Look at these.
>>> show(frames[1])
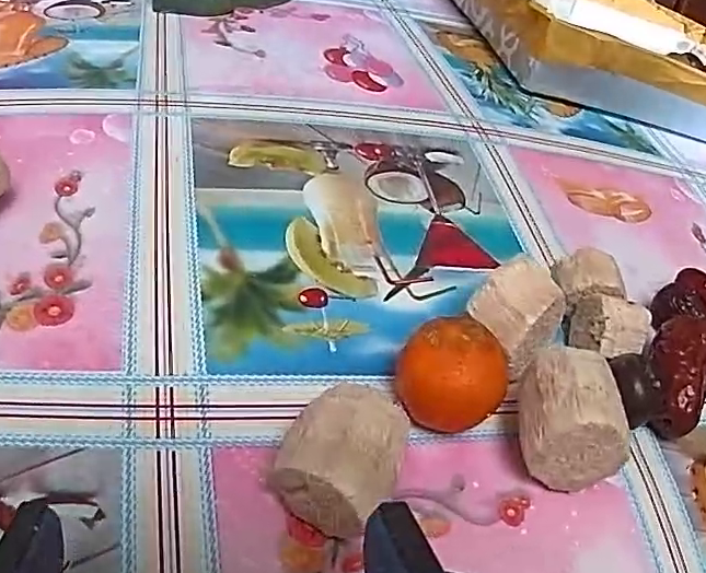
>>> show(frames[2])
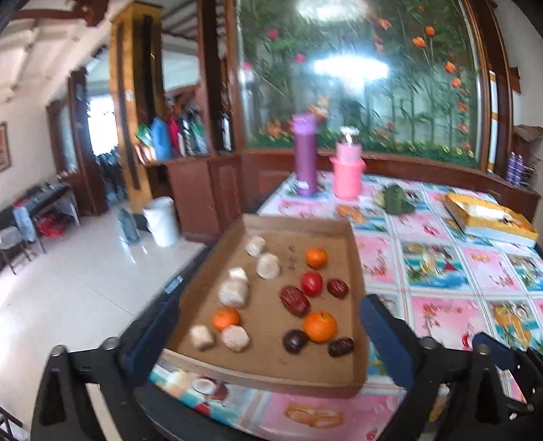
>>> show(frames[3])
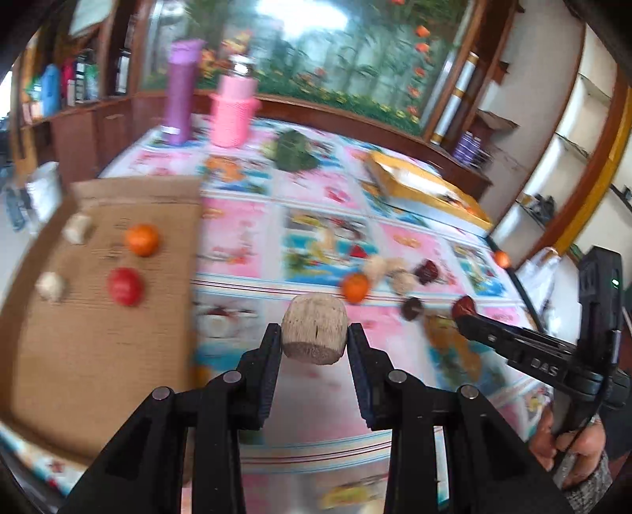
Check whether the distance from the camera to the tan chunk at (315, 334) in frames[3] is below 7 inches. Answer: Yes.
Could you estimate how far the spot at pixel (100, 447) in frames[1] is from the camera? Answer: About 6.0 inches.
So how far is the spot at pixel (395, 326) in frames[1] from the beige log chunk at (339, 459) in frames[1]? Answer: About 2.9 inches.
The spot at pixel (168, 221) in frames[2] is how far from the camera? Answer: About 71.4 inches.
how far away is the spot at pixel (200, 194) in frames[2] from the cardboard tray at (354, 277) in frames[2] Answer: About 59.9 inches.
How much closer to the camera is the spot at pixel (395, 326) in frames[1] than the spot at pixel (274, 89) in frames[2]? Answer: 45.3 inches.
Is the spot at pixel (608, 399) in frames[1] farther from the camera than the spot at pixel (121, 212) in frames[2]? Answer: No.
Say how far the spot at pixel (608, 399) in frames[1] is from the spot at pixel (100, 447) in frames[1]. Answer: About 5.1 inches.
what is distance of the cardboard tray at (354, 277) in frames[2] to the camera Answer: About 11.0 inches.
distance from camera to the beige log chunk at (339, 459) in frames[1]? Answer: About 5.6 inches.
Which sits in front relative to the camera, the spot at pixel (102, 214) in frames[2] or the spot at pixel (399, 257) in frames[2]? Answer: The spot at pixel (399, 257) in frames[2].
